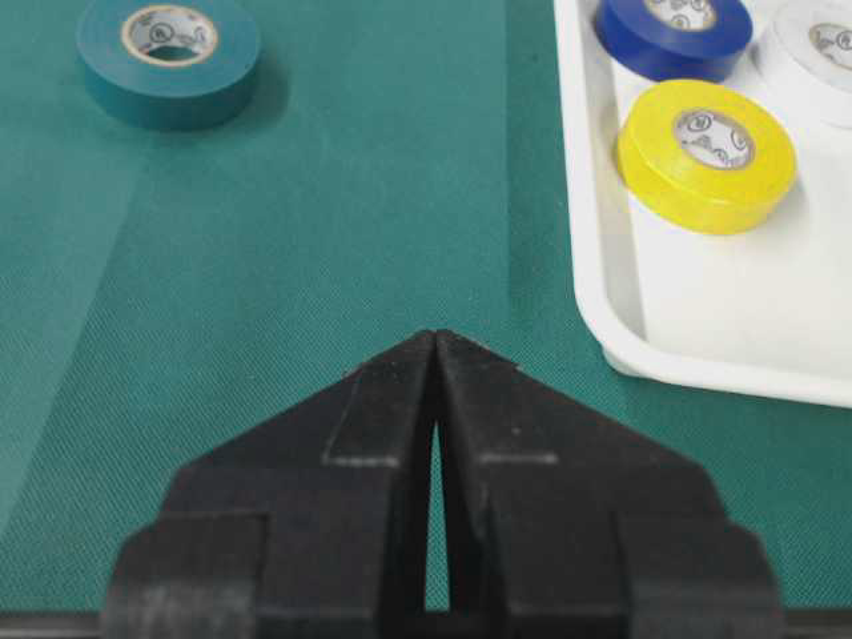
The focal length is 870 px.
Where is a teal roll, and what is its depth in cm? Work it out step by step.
Location: (107, 65)
Endpoints: (84, 65), (256, 65)
Size in the image = 256 - 84 = 172 px
Physical size ≈ 6.3 cm
Depth = focal length * physical size / size in the image = 870 * 6.3 / 172 = 31.9 cm
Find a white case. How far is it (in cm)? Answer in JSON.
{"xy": [704, 305], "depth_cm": 31.4}
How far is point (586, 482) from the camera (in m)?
0.08
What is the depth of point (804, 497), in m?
0.27
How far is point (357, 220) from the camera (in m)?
0.32
